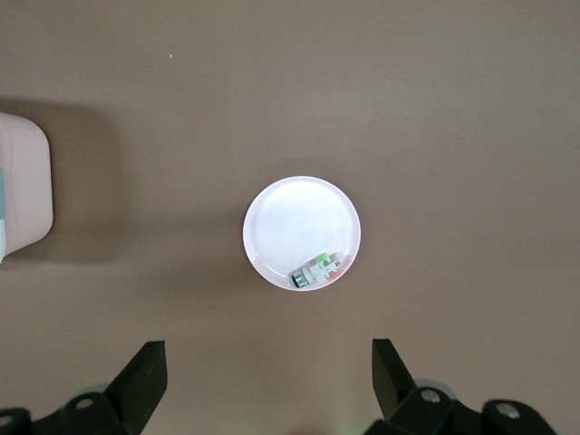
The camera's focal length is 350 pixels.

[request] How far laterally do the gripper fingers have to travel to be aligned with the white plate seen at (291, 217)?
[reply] right 1.4 centimeters
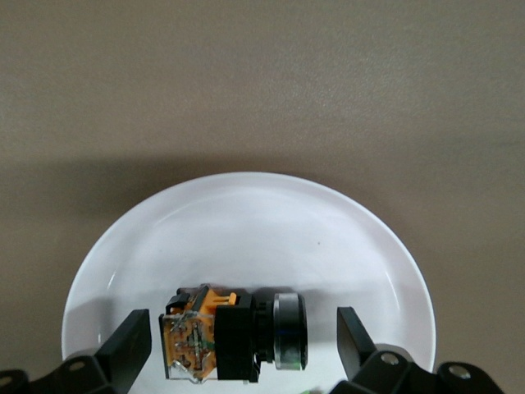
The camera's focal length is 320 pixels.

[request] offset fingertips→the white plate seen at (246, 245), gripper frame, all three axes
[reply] right 0.2 centimeters; up 3.5 centimeters; forward 0.5 centimeters
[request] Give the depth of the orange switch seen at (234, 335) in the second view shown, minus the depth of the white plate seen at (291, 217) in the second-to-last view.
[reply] -42.1 centimeters
